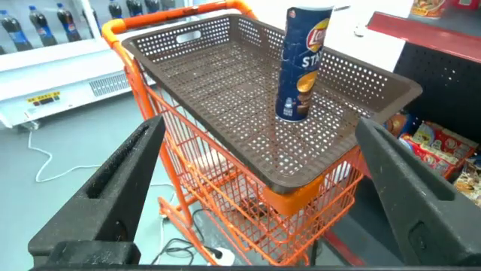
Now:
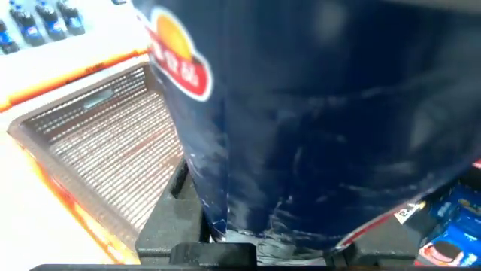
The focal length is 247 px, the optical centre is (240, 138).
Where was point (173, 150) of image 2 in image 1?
[247, 83]
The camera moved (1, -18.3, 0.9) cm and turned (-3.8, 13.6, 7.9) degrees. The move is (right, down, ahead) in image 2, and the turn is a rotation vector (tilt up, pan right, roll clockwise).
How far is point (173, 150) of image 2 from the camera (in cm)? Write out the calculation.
Same point in image 1: (247, 83)
Lens distortion: small
With the camera's turn undone = (247, 83) rotated by (3.8, -13.6, -7.9) degrees = (178, 68)
Shift in y = 68 - 150 = -82 px
Pixels from centre = 68 - 138 = -70 px
Depth = (focal length × move down - pixels from centre × move ahead) / shift = (247 × (-18.3) - (-70) × 0.9) / (-82) = (-4520.1 - (-63)) / (-82) = -4457.1 / (-82) = 54.4 cm
